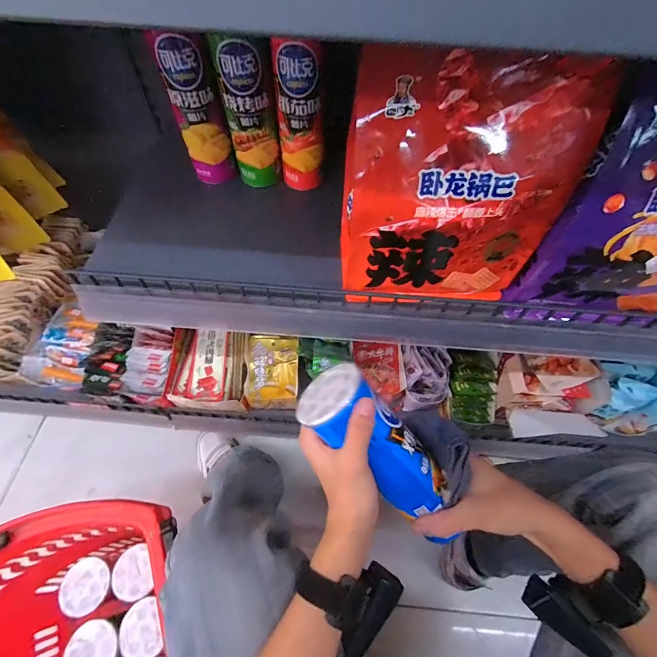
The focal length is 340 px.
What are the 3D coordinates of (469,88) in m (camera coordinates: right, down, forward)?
(0.112, -0.190, 0.268)

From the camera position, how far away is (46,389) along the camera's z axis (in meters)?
0.69

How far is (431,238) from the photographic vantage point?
0.34 meters

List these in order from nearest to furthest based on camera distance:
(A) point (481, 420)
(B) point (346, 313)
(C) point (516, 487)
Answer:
(C) point (516, 487)
(B) point (346, 313)
(A) point (481, 420)

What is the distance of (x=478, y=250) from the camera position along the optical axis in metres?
0.35

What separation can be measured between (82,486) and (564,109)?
1082 mm

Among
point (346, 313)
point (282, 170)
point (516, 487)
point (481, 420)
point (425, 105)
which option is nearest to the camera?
point (425, 105)

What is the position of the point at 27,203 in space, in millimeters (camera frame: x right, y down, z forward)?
(-478, -199, 535)

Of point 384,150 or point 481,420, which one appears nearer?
point 384,150

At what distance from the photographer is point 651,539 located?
33.3 centimetres

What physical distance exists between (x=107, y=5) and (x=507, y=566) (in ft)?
2.90

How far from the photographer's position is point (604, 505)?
1.219 feet

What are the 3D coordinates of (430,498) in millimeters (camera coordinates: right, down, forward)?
(98, 163, 322)

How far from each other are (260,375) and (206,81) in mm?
479

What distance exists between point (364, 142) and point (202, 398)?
21.04 inches

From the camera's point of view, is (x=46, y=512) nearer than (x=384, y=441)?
No

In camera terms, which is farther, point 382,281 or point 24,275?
point 24,275

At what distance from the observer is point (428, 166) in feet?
0.96

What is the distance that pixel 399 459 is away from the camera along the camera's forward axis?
12.12 inches

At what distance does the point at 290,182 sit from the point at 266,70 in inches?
5.55

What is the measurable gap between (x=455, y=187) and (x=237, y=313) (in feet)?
0.94

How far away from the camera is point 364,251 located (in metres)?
0.36

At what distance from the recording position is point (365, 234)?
33.5 cm
